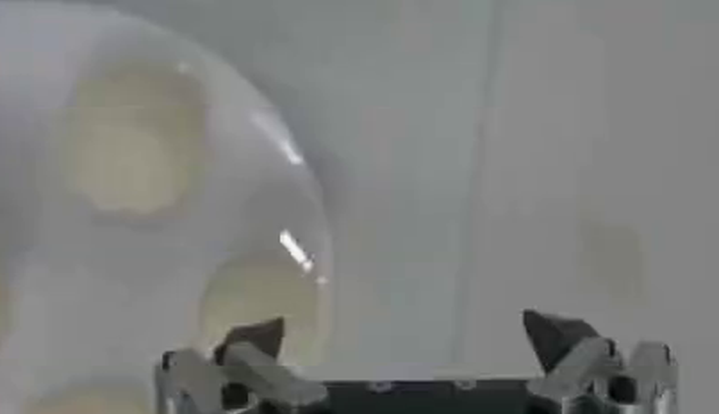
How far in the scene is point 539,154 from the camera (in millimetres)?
495

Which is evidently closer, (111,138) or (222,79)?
(111,138)

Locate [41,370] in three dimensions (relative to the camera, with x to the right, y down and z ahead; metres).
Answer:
(-0.175, 0.090, 0.328)

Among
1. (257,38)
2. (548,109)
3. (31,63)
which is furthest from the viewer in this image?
(548,109)

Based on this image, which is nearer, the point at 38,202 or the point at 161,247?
the point at 38,202

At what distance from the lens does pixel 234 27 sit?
1.358 ft

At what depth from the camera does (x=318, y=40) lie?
0.463m

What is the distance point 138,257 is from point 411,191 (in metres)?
0.254

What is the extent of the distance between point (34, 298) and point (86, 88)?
12.2cm

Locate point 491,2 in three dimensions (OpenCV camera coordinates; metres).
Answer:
(0.129, -0.199, 0.555)

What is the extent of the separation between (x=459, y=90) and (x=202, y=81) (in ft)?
0.880

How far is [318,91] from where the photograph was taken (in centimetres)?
46.4

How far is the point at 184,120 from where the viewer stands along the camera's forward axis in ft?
1.262

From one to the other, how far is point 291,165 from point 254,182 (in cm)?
3.7

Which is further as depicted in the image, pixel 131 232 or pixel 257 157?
pixel 257 157

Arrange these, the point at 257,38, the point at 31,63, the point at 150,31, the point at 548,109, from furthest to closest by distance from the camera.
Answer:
1. the point at 548,109
2. the point at 257,38
3. the point at 150,31
4. the point at 31,63

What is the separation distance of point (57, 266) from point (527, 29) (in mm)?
422

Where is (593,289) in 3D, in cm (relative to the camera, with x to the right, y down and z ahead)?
(18.5, 6.5, 45.4)

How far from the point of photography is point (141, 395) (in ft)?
1.192

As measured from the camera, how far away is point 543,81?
1.646 ft

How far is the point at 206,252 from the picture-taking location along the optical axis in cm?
39.4

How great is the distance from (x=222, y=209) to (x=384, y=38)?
0.719ft

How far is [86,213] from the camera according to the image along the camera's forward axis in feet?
1.129
